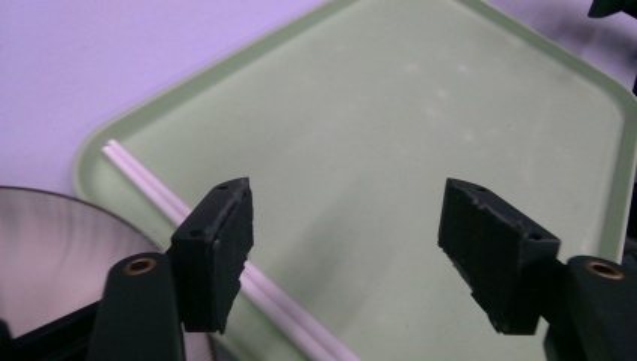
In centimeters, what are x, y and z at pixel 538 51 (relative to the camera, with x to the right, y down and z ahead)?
(21.9, -12.8, 32.2)

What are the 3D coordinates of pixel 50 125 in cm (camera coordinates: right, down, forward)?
(-14.8, -3.0, 17.8)

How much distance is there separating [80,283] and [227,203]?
0.098 meters

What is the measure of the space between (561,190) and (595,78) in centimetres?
16.1

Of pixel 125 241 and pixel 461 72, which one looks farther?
pixel 461 72

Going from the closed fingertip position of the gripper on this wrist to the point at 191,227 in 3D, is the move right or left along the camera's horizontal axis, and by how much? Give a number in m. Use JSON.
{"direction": "left", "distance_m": 0.038}

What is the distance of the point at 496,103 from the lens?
0.267 meters

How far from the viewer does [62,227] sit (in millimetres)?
132

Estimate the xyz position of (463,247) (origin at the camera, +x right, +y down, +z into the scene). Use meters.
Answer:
(0.040, 0.018, 0.089)

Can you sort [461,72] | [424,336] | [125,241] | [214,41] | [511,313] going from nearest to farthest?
[511,313] < [125,241] < [424,336] < [214,41] < [461,72]

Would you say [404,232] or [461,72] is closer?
[404,232]

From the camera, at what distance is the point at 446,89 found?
262mm

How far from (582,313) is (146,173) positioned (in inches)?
7.09

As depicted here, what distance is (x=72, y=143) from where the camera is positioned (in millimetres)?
176

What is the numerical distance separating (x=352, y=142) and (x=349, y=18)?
13.7cm

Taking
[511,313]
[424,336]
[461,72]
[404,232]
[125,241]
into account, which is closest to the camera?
[511,313]

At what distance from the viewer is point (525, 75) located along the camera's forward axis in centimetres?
29.6

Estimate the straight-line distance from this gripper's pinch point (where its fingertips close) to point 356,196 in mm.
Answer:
81

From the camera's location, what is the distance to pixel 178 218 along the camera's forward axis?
0.163 m

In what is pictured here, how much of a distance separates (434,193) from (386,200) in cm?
3.5

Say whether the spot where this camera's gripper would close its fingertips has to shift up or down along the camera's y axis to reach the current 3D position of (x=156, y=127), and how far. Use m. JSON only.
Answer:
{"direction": "up", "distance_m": 0.038}

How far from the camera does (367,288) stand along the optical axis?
0.167 m

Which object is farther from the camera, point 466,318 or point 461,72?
point 461,72

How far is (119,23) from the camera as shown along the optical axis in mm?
228

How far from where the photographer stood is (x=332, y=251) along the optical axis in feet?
0.566

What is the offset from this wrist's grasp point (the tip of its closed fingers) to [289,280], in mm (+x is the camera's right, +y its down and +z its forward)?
(-24, 42, 47)

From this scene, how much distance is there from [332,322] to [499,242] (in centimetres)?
10.2
